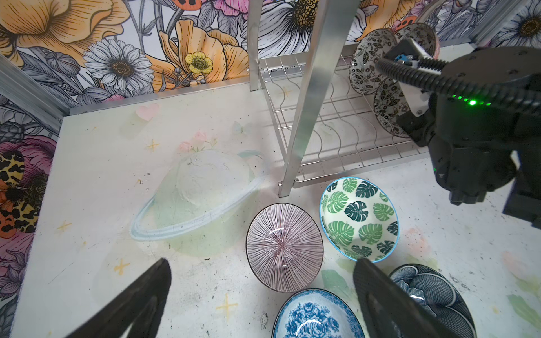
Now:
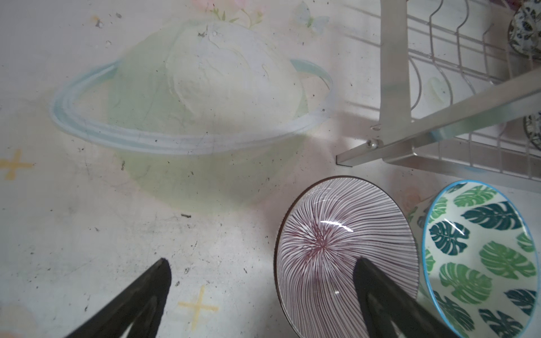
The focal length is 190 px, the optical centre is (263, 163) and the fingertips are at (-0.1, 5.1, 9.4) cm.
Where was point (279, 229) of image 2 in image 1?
[245, 247]
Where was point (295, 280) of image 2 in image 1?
[271, 269]
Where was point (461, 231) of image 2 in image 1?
[361, 204]
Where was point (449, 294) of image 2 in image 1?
[365, 244]
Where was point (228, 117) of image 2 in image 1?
[214, 198]
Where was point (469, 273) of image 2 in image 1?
[373, 226]
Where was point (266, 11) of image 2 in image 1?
[217, 136]
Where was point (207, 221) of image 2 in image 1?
[218, 258]
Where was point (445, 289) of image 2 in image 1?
[363, 242]
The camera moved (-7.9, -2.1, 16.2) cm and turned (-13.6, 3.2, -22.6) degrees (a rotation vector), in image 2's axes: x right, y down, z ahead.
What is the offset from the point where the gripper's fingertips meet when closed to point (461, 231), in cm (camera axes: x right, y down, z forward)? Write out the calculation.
Same point in image 1: (361, 204)
Lens distortion: small
With the camera's turn undone = (361, 204) rotated by (13.6, -3.2, 22.6) degrees = (331, 189)
Parallax in x = 331 - 461 = -130 px
Pixels from centre = 331 - 263 = 68 px
Depth = (focal length * move right - pixels from centre * move ahead) / parallax = (190 * (-7.9) - 68 * 16.2) / (-130) = (-1501 - 1101.6) / (-130) = -2602.6 / (-130) = 20.0 cm
Right of the camera ~ 20.9 cm
Down from the camera ~ 6.8 cm
From the fingertips = (right, down, depth) - fingertips = (20.9, 6.8, 20.0) - (-0.1, 5.1, 9.4) = (21.0, 1.7, 10.6) cm
Between the fingers? no
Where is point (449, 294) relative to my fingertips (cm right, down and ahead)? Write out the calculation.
Same point in image 1: (365, 244)
Lens distortion: small
With the camera's turn undone = (365, 244) rotated by (13.6, -3.2, 22.6) degrees = (318, 221)
Parallax in x = 318 - 449 = -131 px
Pixels from centre = 318 - 263 = 55 px
Depth = (focal length * move right - pixels from centre * move ahead) / parallax = (190 * (-7.9) - 55 * 16.2) / (-131) = (-1501 - 891) / (-131) = -2392 / (-131) = 18.3 cm
Right of the camera ~ 18.0 cm
Down from the camera ~ 11.9 cm
From the fingertips = (right, down, depth) - fingertips = (18.0, 11.9, 18.3) - (-0.1, 5.1, 9.4) = (18.1, 6.8, 8.9) cm
Between the fingers? no
